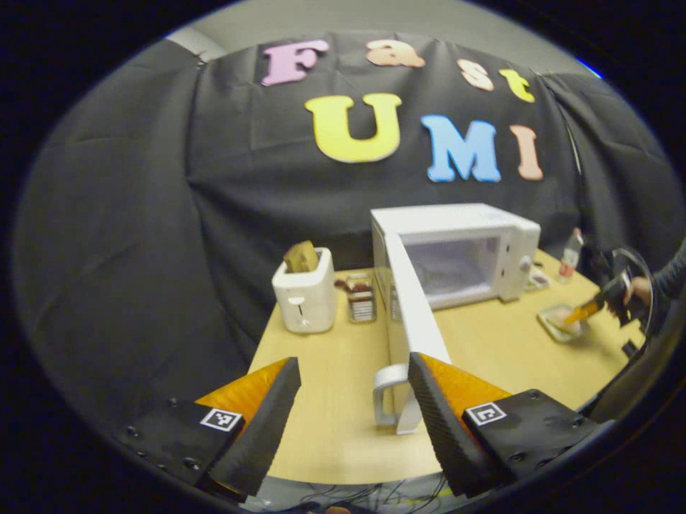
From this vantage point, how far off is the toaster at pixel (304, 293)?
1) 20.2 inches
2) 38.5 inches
1)
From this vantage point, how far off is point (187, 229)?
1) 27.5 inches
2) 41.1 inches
1)
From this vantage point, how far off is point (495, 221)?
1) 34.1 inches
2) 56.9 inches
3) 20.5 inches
3)
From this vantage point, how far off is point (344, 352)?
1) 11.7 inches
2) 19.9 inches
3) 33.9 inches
2)
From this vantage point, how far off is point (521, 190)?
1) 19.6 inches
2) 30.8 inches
2)
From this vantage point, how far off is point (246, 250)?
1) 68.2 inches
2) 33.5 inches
2)
